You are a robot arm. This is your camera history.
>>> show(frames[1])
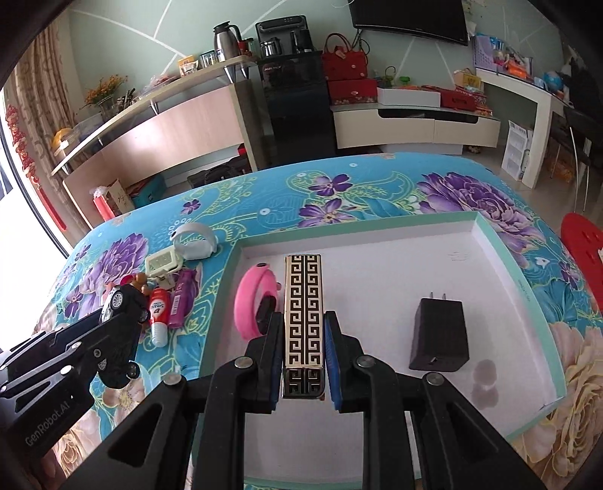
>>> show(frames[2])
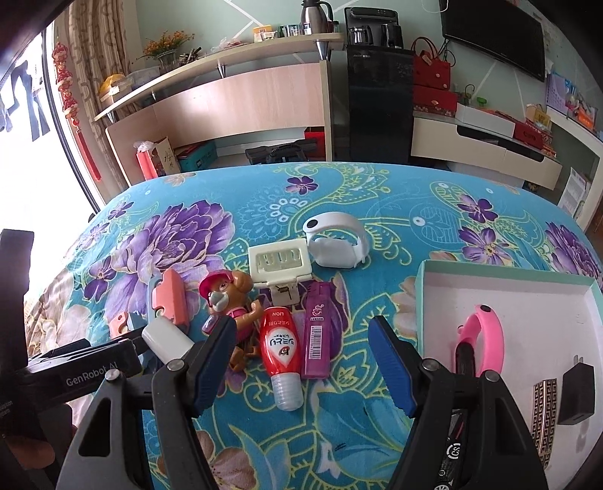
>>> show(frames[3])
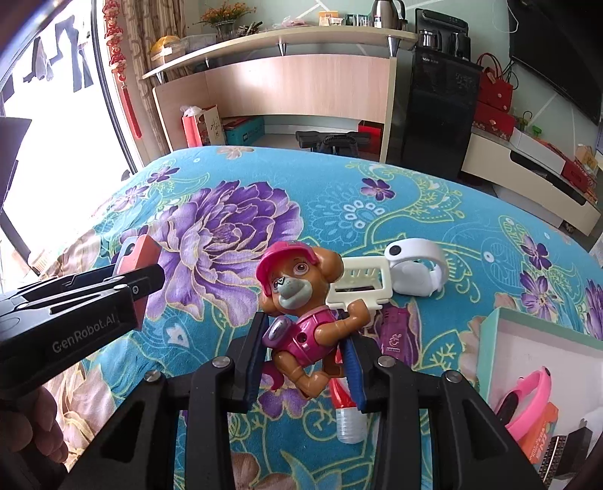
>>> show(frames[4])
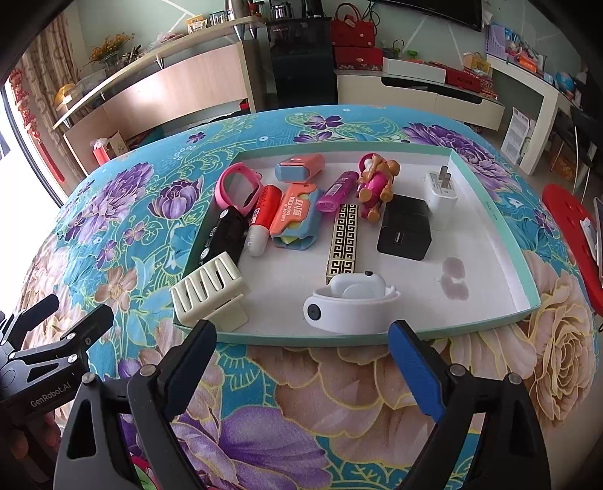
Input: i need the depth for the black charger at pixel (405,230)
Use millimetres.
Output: 164 mm
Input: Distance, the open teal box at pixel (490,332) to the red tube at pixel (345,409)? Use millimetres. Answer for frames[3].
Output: 123 mm
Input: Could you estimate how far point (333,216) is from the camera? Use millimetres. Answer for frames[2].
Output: 187 mm
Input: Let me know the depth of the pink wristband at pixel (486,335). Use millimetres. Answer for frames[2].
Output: 95 mm
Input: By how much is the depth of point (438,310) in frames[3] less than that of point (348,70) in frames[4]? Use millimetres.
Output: 850 mm
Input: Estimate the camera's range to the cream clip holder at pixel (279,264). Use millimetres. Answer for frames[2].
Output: 190 mm
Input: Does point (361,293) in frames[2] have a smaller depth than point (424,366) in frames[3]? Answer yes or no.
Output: no
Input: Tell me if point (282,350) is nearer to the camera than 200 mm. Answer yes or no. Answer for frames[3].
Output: yes
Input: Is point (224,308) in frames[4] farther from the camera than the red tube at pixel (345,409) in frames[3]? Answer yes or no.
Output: yes
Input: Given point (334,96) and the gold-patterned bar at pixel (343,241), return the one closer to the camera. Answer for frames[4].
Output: the gold-patterned bar at pixel (343,241)
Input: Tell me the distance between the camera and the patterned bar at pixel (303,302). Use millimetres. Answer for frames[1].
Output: 115 mm
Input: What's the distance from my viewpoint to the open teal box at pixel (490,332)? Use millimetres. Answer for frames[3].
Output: 125 mm
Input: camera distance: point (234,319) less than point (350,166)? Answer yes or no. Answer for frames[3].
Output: yes
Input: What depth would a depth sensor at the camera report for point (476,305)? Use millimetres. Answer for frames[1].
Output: 168 mm
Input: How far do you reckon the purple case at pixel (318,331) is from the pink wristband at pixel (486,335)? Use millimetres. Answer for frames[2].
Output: 114 mm
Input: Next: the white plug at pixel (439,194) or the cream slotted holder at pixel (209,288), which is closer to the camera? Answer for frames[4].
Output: the cream slotted holder
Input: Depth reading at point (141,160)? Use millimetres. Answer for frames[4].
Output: 382 mm
